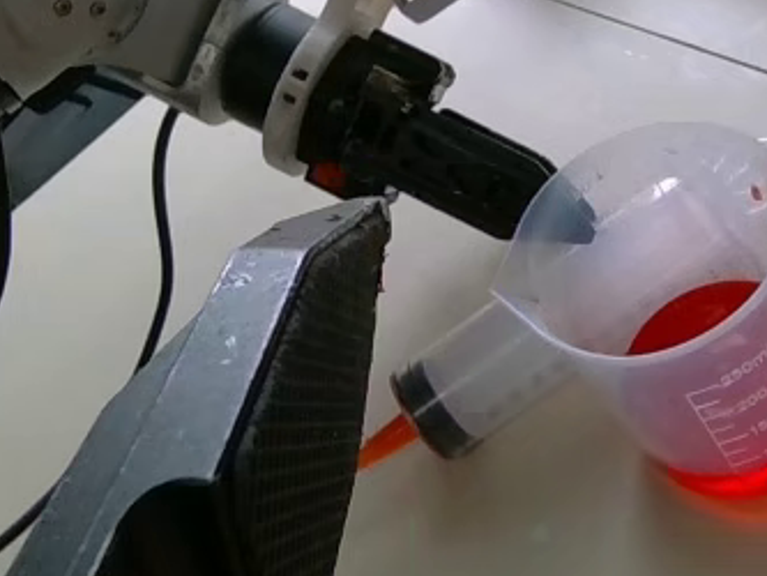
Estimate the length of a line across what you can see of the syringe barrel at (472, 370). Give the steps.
Physical size ≈ 3.5 cm
Edges: (447, 336), (509, 420)
Size in pixels = √((509 - 447)² + (420 - 336)²) = 104 px
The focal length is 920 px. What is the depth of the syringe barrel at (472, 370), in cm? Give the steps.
Depth = focal length × physical size / size in pixels = 920 × 3.5 / 104 = 31.0 cm
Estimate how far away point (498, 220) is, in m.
0.307
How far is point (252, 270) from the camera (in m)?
0.079
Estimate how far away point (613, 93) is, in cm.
41.0
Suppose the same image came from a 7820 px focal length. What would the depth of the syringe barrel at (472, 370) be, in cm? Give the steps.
Depth = focal length × physical size / size in pixels = 7820 × 3.5 / 104 = 263.2 cm
